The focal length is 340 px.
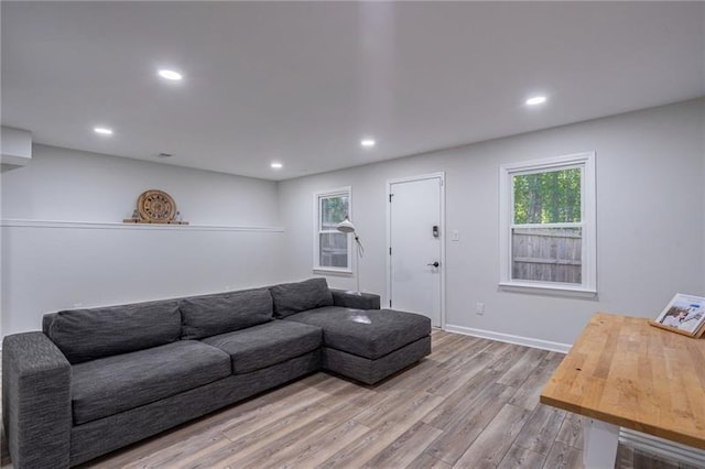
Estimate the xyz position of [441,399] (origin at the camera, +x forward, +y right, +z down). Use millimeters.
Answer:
(2732, 705, 1309)

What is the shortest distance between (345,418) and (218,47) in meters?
2.63

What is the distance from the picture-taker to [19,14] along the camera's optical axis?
185cm

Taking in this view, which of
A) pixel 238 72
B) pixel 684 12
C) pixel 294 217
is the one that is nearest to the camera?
pixel 684 12

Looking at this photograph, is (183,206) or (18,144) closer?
(18,144)

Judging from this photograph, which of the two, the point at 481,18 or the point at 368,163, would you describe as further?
the point at 368,163

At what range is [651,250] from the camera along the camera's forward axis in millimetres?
3217

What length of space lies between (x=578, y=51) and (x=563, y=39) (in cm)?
23

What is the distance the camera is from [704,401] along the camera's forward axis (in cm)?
113

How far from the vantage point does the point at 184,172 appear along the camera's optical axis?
581cm

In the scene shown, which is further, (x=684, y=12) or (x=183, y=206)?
(x=183, y=206)

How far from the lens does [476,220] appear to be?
4.35 meters

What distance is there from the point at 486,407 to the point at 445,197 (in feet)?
8.95

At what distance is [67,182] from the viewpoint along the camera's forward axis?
4605 millimetres

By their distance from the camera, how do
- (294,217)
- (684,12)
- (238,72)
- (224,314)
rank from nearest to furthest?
(684,12)
(238,72)
(224,314)
(294,217)

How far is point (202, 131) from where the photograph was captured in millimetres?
3887

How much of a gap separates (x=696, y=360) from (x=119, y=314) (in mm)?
3444

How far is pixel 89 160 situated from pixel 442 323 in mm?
5372

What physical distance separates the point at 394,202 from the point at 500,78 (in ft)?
8.92

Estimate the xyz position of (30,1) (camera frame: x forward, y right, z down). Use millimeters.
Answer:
(1746, -1637, -1184)

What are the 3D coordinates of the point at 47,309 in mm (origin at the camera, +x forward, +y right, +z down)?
(4098, -3631, 900)

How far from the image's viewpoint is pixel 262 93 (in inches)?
113

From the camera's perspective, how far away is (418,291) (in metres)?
4.93
